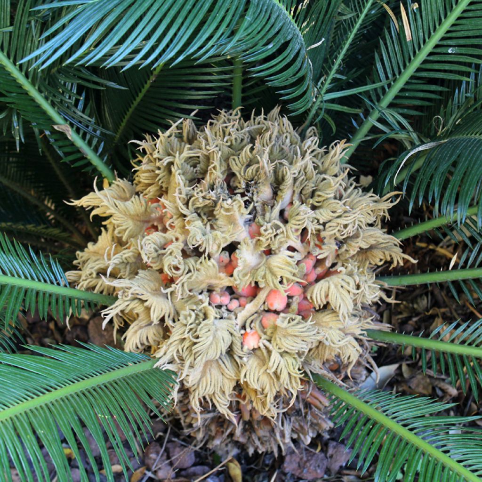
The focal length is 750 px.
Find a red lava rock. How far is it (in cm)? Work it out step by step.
Position in the image: (337, 456)
Endpoints: (334, 475), (337, 442)
Size in pixels = sqrt((337 - 334)**2 + (475 - 442)**2) = 33 px
Real size ~ 4.1 cm
Distance = focal length * real size / size in pixels = 750 * 4.1 / 33 = 93.2 cm
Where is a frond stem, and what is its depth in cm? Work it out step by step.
Position in the image: (431, 224)
Endpoints: (392, 235), (478, 208)
Size in pixels = sqrt((478 - 392)**2 + (235 - 208)**2) = 90 px
Real size ~ 10.6 cm
Distance = focal length * real size / size in pixels = 750 * 10.6 / 90 = 88.3 cm
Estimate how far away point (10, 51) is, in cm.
80.5
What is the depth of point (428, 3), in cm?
82.9
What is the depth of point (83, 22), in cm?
67.1
